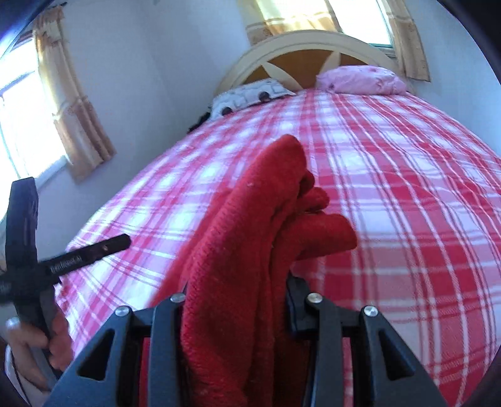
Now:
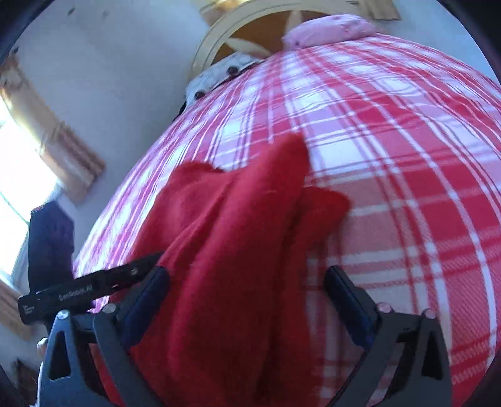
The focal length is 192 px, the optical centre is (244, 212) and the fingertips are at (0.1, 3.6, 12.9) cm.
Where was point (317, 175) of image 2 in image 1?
[360, 237]
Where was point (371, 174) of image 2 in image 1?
[399, 244]
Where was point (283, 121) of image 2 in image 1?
[328, 176]
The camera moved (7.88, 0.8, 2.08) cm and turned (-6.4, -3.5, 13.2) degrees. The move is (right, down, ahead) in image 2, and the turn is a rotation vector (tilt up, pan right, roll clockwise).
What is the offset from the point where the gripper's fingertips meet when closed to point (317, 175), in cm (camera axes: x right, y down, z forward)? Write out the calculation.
Match in image 1: (360, 237)
Lens distortion: too large to triangulate
Depth by eye ≈ 15.5 cm
Right of the camera ≈ 6.3 cm
Down from the camera ≈ -3.2 cm
From the fingertips = (right, down, depth) − fingertips = (6.3, -3.2, 15.5) − (0.1, 3.6, 12.9) = (6.2, -6.8, 2.6) cm
Between the fingers? no
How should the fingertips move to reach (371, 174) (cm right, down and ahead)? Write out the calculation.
Match in image 1: (399, 244)
Lens distortion: too large to triangulate
Depth by eye ≈ 12.3 cm
Right of the camera ≈ 9.9 cm
Down from the camera ≈ -3.0 cm
From the fingertips = (right, down, depth) − fingertips = (9.9, -3.0, 12.3) − (0.1, 3.6, 12.9) = (9.8, -6.6, -0.6) cm
Between the fingers? no
